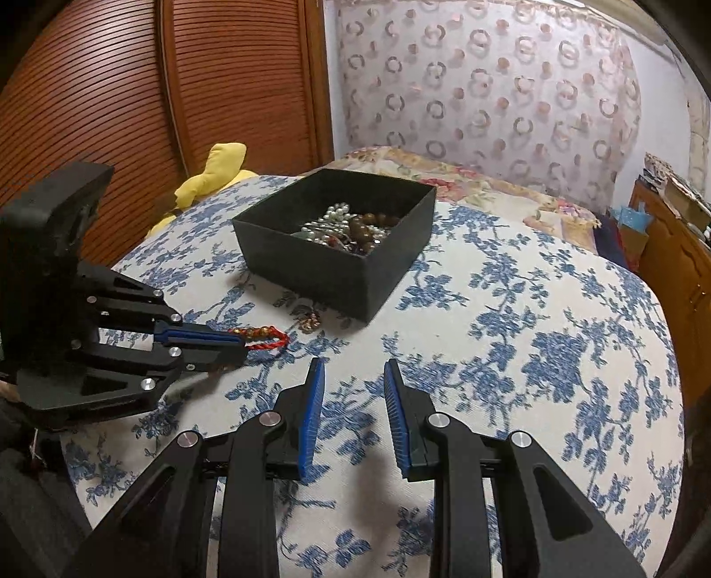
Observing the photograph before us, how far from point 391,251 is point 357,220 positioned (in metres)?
0.07

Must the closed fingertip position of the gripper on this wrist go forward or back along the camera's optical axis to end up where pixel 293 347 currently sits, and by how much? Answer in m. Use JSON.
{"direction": "forward", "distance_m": 0.051}

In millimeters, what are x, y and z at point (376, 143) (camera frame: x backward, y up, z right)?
(-2008, 1302, 184)

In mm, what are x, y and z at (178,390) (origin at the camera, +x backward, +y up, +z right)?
(-156, -63, -123)

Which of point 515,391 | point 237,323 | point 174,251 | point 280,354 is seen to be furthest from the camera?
point 174,251

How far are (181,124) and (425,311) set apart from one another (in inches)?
37.71

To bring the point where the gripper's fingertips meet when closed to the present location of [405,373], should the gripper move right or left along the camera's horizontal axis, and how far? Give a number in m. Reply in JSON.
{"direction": "right", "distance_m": 0.030}

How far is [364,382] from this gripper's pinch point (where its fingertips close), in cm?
3.3

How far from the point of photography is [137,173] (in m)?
0.60

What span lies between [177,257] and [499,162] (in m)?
2.08

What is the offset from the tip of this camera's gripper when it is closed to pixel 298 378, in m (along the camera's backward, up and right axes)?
(-0.034, -0.012, -0.036)

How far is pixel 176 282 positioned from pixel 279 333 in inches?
6.05

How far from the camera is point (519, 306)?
191 mm

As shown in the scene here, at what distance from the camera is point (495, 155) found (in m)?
1.59

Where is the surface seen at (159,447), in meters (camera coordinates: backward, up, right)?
(-0.125, -0.096, -0.126)

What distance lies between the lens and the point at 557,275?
21.2cm

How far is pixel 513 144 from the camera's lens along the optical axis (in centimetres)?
146.4

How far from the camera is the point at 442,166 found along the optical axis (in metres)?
1.25

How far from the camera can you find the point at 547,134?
1263 millimetres

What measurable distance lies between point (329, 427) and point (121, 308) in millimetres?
145

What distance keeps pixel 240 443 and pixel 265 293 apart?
17.0 cm

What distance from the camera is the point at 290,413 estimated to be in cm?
8.3

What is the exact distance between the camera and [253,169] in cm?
100.3

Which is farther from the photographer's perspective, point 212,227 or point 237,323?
point 212,227

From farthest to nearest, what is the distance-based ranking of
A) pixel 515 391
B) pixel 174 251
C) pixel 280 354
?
pixel 174 251, pixel 280 354, pixel 515 391

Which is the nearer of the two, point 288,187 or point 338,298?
point 338,298
